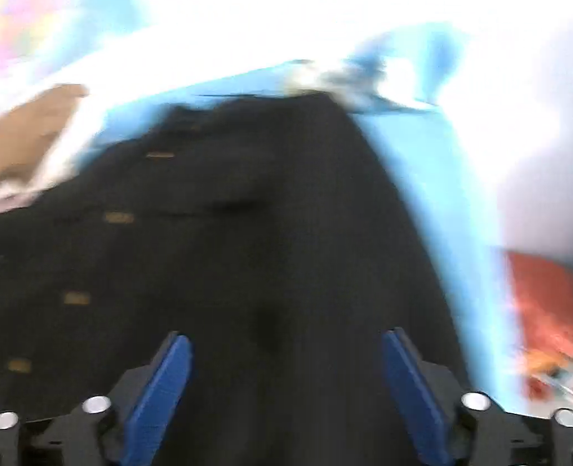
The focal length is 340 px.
(1) Which one is deeper in the image, the spot at x=367, y=204 or the spot at x=347, y=340?
[A] the spot at x=347, y=340 [B] the spot at x=367, y=204
Solution: B
(2) Depth estimate for the spot at x=185, y=123, please.
[A] 373 mm [B] 550 mm
Solution: A
(3) How far is the spot at x=83, y=133 from the spot at x=367, y=204?
[A] 473 mm [B] 2029 mm [C] 979 mm [D] 4204 mm
Solution: A
